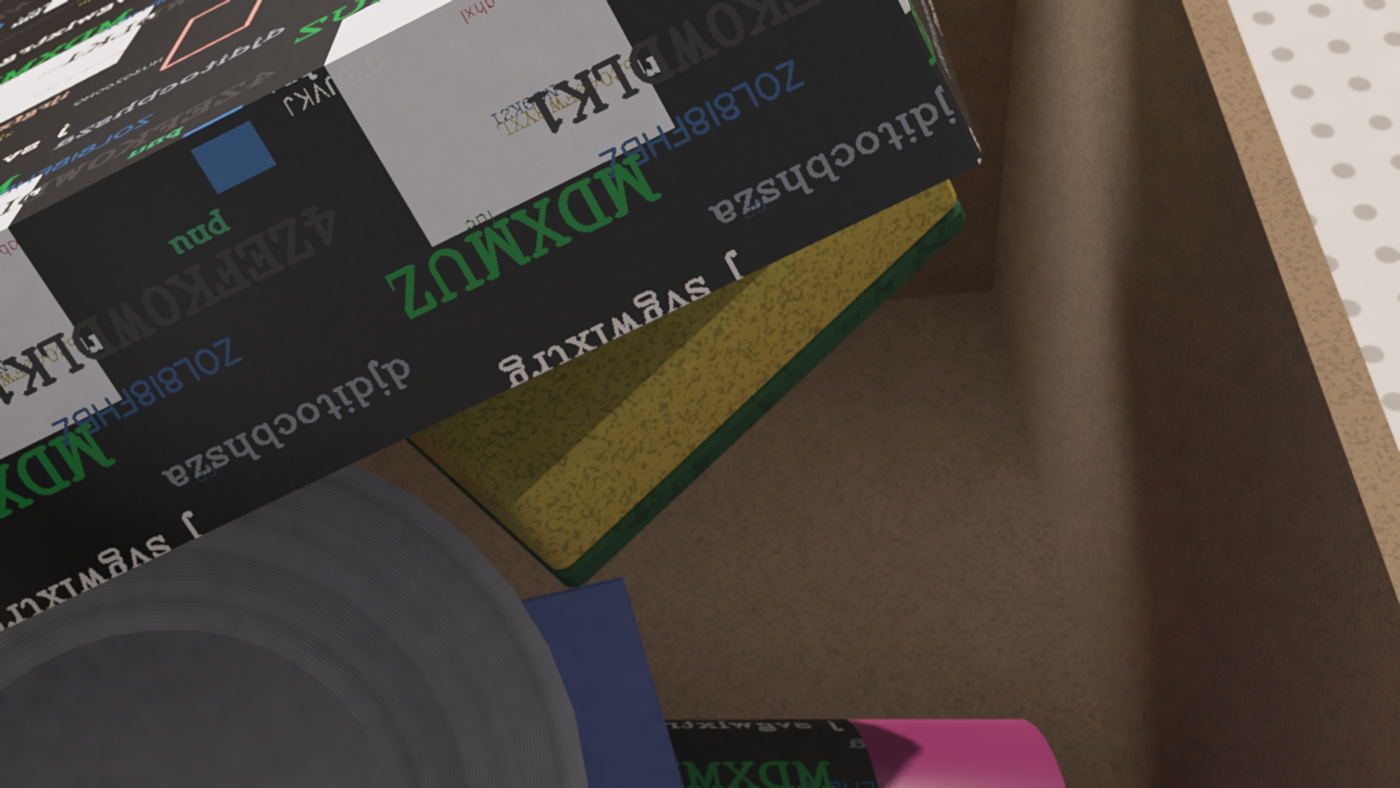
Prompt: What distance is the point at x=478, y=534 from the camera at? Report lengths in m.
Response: 0.695 metres

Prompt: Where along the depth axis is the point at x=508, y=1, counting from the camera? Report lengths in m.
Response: 0.332 metres

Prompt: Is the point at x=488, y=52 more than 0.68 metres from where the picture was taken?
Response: No

